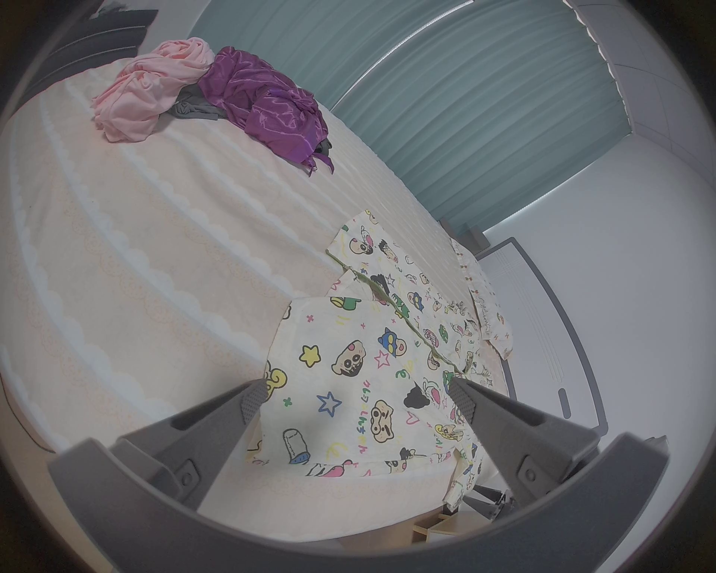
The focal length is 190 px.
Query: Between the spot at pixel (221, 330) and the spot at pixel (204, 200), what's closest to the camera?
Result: The spot at pixel (221, 330), by the look of it.
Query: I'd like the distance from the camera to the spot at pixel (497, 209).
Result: Somewhere near 1461 millimeters.
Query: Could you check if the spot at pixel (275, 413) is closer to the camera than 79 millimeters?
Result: nope
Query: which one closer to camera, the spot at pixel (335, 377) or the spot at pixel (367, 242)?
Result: Closer: the spot at pixel (335, 377)
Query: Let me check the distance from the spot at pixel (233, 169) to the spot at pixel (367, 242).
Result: Just about 260 millimeters.
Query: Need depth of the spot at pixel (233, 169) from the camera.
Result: Depth: 217 millimeters.
